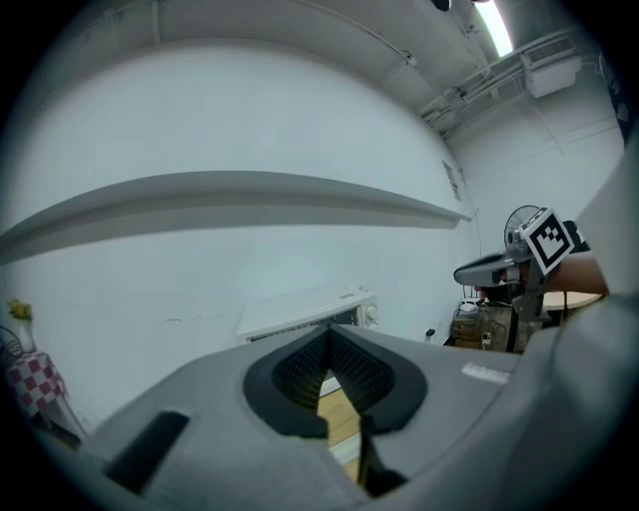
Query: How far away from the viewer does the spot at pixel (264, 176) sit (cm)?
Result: around 51 centimetres
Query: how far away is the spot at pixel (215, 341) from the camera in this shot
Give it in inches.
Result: around 19 inches
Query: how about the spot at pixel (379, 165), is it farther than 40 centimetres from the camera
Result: yes
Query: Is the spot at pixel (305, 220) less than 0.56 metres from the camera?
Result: no
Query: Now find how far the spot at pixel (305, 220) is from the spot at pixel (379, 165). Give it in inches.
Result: around 22 inches
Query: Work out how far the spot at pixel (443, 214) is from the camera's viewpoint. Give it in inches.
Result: around 53 inches
